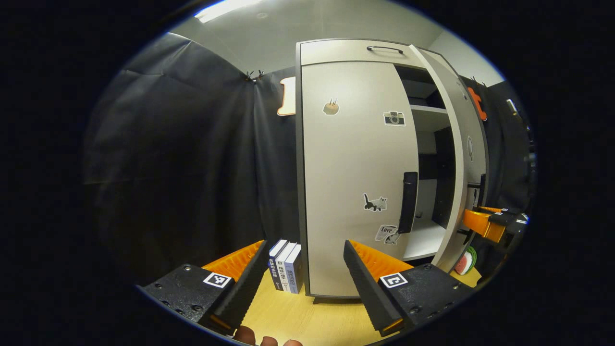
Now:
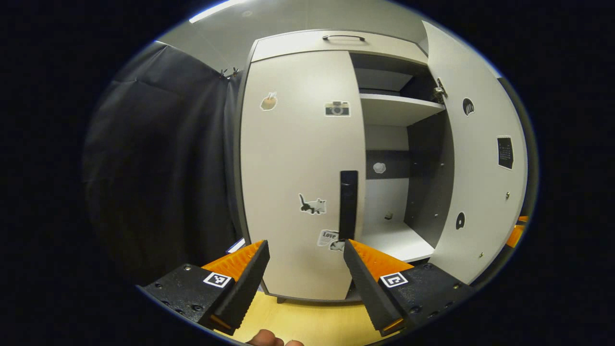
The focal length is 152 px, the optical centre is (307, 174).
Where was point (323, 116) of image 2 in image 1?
[383, 124]
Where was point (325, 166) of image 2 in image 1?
[386, 168]
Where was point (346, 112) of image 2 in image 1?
[401, 122]
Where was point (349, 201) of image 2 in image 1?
[409, 197]
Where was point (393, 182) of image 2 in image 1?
[423, 183]
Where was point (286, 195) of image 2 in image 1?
[351, 195]
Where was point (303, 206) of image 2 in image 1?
[367, 205]
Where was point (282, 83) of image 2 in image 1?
[341, 90]
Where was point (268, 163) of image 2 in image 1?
[334, 165]
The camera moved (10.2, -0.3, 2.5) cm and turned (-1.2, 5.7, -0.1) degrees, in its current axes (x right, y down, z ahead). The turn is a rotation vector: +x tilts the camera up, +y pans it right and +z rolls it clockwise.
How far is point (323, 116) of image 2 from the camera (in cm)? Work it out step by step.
In image 1: (383, 124)
Lens distortion: too large to triangulate
Depth ~ 26.0 cm
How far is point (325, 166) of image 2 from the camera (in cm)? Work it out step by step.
In image 1: (386, 168)
Lens distortion: too large to triangulate
Depth ~ 27.0 cm
